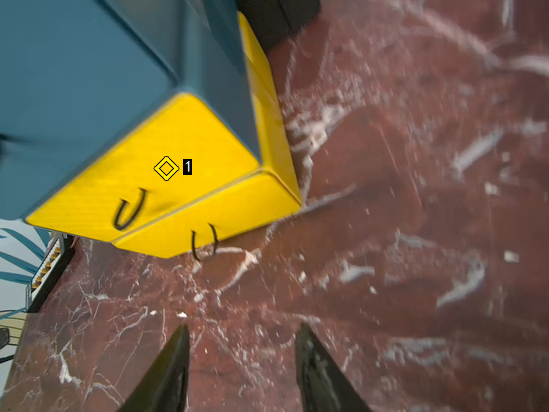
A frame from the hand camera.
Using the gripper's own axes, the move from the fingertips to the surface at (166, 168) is five centimetres to the left, four centimetres up and eight centimetres forward.
